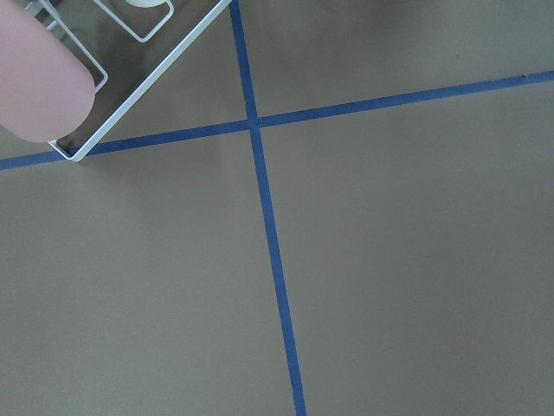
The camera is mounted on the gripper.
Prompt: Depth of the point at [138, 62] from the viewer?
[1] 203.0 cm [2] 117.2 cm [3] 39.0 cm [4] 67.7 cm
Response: [3] 39.0 cm

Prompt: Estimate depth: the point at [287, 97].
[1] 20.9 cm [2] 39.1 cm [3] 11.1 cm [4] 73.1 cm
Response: [2] 39.1 cm

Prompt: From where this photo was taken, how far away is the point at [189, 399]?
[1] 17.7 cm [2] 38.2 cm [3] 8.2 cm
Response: [2] 38.2 cm

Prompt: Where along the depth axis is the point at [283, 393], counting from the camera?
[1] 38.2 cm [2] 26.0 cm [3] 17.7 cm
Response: [1] 38.2 cm

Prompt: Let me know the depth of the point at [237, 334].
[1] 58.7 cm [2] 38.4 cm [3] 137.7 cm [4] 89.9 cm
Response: [2] 38.4 cm

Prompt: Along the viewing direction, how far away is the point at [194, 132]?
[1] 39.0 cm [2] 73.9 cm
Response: [1] 39.0 cm

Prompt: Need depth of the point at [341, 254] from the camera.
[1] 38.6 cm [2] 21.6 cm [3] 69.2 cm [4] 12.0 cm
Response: [1] 38.6 cm

